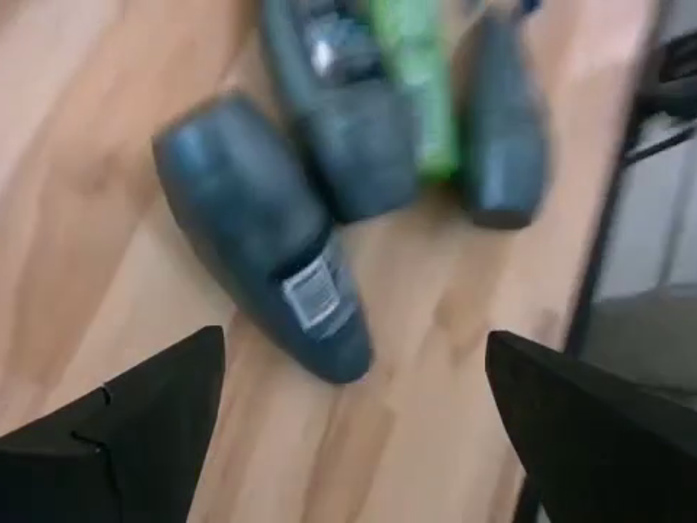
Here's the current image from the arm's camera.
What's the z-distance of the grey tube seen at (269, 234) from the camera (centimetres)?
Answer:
The distance between the lens and the grey tube seen at (269, 234) is 14.5 cm.
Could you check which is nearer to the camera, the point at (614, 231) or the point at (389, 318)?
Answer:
Between the point at (614, 231) and the point at (389, 318), the one more in the foreground is the point at (389, 318).
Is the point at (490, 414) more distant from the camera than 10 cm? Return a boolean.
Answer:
true
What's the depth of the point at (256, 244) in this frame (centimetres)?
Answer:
Looking through the camera, the point at (256, 244) is about 14.5 cm away.
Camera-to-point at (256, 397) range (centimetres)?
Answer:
The distance from the camera to the point at (256, 397) comes out to 17.8 cm.
